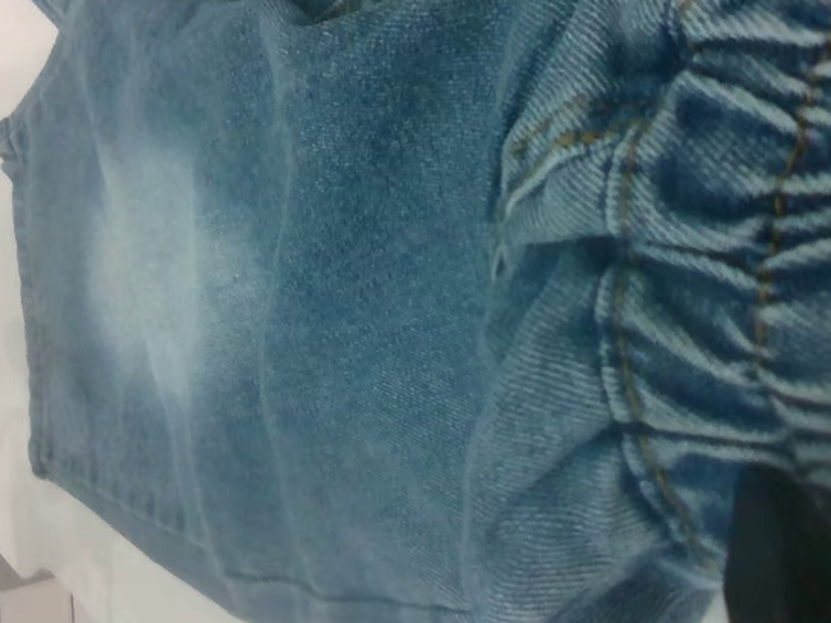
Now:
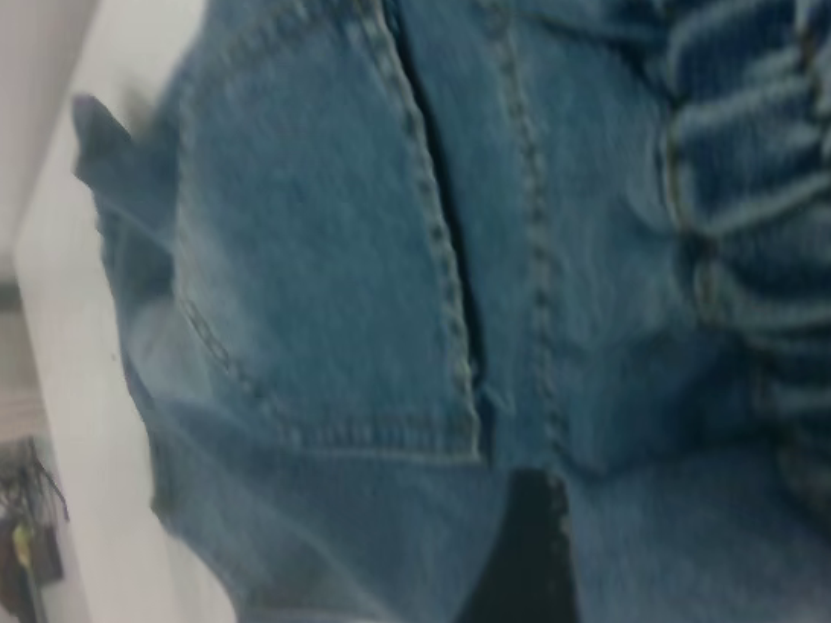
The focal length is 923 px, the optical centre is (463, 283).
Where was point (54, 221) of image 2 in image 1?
out of view
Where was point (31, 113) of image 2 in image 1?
out of view
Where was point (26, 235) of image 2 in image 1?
out of view
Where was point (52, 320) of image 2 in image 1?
out of view
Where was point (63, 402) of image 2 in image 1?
out of view
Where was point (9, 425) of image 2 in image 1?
out of view
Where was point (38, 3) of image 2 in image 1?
out of view
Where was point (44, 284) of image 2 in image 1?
out of view
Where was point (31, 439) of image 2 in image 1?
out of view
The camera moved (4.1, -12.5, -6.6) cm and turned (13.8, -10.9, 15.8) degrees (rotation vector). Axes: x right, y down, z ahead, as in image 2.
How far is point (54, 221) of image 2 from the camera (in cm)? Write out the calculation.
In image 1: out of view, so can't triangulate
Depth ≈ 77.8 cm
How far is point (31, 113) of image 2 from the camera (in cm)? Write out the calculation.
In image 1: out of view, so can't triangulate
Depth ≈ 71.6 cm
